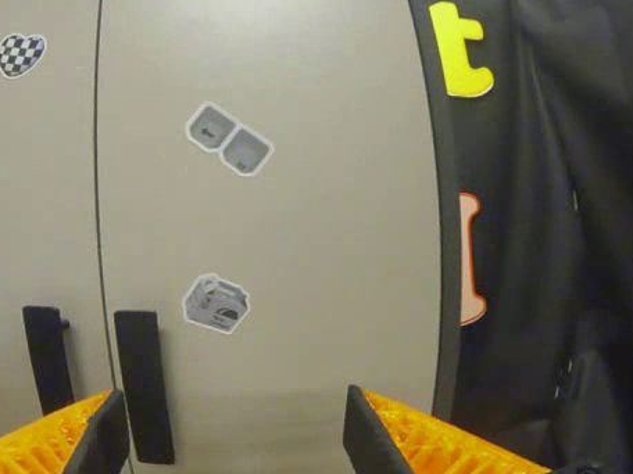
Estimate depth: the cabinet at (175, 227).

~306 mm

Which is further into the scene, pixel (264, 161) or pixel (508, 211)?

Pixel (508, 211)

